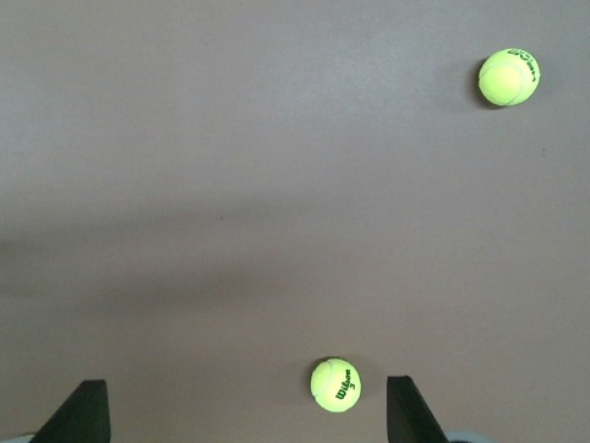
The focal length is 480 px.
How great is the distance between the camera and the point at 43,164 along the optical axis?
62.7 centimetres

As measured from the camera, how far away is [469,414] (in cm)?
70.1

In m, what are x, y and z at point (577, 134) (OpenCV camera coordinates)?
(0.365, -0.113, 0.617)

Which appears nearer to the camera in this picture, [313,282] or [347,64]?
[347,64]

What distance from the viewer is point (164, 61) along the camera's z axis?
23.61 inches

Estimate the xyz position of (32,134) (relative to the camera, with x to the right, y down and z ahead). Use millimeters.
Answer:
(-352, -118, 619)

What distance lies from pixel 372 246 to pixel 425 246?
0.071m

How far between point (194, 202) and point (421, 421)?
54.4 cm

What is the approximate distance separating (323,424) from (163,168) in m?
0.437

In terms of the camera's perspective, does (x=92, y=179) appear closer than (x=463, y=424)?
Yes

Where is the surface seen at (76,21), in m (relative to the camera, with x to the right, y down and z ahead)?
(-0.280, -0.257, 0.589)

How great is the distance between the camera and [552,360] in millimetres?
683

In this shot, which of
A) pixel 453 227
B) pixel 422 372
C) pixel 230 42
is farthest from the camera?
pixel 422 372

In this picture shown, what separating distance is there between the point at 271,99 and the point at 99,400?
1.689 ft

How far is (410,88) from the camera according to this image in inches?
23.87

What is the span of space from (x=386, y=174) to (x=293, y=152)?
0.126m

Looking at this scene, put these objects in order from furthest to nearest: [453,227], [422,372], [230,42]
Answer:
[422,372] → [453,227] → [230,42]

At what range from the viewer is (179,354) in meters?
0.683

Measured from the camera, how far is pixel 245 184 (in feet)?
2.075

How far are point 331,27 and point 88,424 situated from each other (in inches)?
21.99

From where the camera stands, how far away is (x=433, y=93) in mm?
608

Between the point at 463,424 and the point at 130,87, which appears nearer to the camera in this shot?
the point at 130,87

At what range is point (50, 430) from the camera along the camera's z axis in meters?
0.130
